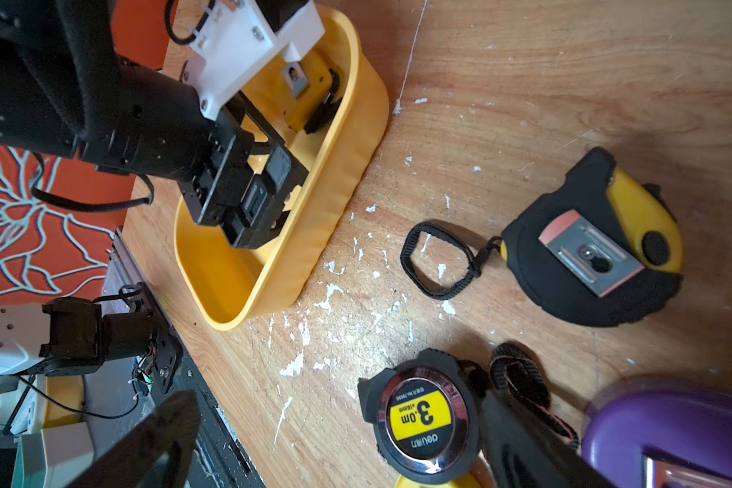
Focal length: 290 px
(1) Move the jaws to point at the round black tape measure @ (422, 417): how far each way, in inches? Digits only. Use signs: + is right and down.
Solution: (1.6, 2.4)
(2) Move the jaws to point at the yellow tape measure @ (298, 86): how far each way, in inches? Digits only. Positive means right and down.
Solution: (-1.5, -3.5)
(3) how much further does the gripper need to advance to be level with the yellow tape measure @ (298, 86)
(Unit: inches) Digits only.
Solution: 7.5
(4) How far forward must the end effector still travel before its fingertips come level with the round black tape measure @ (422, 417), in inches? Digits only.
Solution: 1.5
